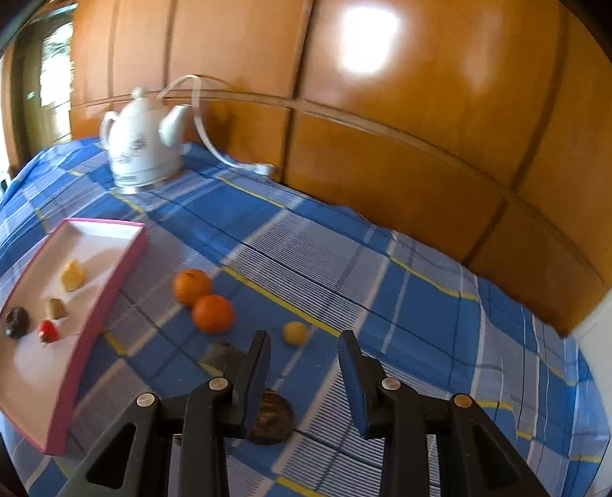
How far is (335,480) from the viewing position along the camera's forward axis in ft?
0.440

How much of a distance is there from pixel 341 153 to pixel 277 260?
221 millimetres

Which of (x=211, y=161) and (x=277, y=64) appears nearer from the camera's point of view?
(x=277, y=64)

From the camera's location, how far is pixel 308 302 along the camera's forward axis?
273 mm

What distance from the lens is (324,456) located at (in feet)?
0.496

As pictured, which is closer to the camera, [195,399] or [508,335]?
[195,399]

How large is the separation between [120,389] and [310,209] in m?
0.369

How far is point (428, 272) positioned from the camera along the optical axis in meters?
0.348

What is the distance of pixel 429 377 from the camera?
0.221 metres

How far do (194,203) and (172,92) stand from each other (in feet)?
1.221

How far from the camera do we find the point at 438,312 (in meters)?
0.292

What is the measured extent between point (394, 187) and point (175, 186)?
1.278ft

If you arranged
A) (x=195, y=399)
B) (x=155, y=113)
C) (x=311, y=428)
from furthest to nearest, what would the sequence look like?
(x=155, y=113) > (x=311, y=428) > (x=195, y=399)

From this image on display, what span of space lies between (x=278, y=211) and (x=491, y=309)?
0.393m

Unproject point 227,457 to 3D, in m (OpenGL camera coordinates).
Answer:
(-0.063, -0.166, -0.137)

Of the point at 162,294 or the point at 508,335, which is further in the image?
the point at 508,335

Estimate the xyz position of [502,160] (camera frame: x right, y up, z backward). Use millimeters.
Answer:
(298, 143, -270)

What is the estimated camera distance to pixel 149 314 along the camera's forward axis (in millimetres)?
220

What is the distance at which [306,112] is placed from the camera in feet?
1.259

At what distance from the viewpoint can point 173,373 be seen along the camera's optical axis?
18.2 centimetres

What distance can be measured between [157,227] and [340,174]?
1.025ft

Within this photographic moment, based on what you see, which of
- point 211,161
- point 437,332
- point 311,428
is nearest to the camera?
point 311,428

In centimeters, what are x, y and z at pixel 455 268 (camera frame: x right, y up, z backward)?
(25.3, -2.9, -36.1)
